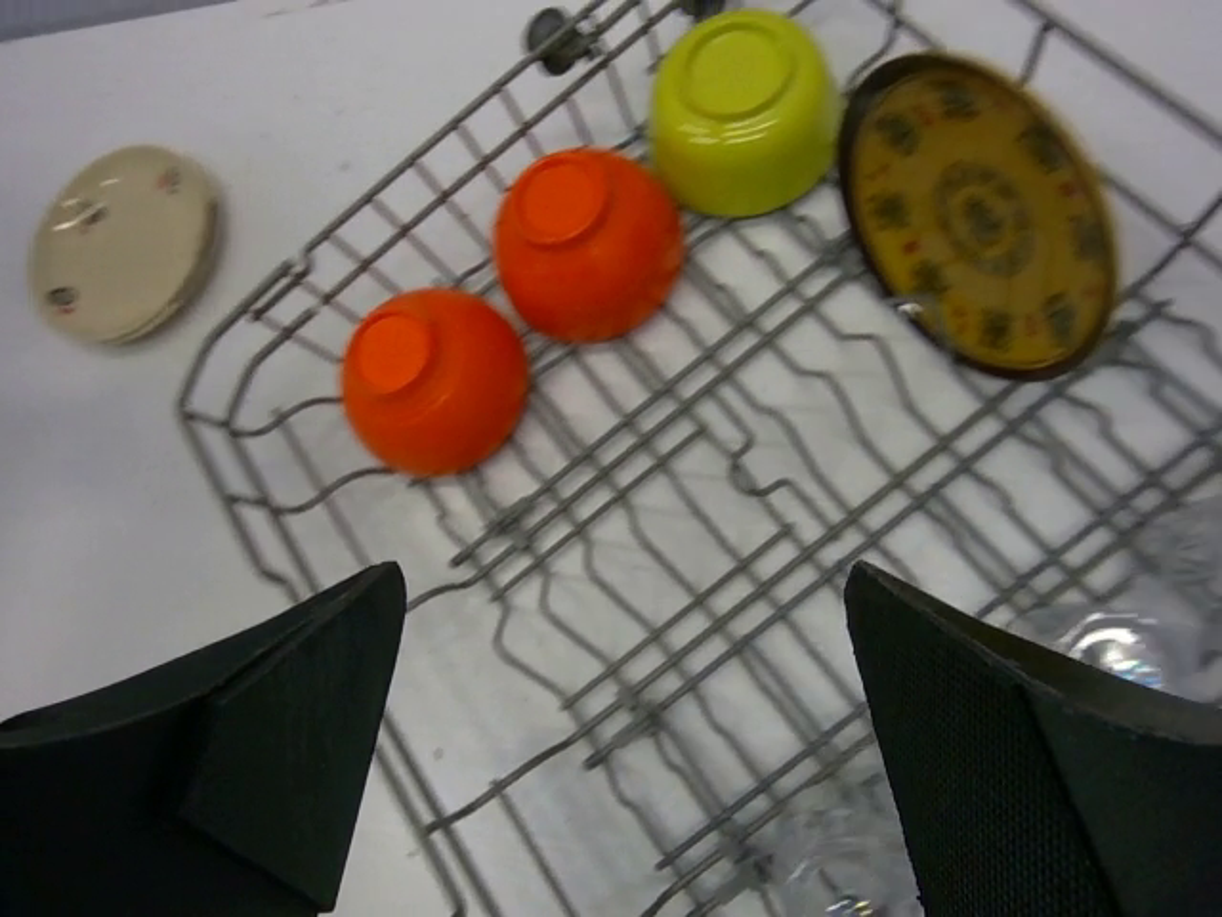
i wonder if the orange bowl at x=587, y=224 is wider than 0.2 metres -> nope
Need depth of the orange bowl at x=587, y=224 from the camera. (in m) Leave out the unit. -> 0.372
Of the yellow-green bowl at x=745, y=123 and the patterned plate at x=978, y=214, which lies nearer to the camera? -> patterned plate
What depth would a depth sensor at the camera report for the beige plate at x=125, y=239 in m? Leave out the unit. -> 0.546
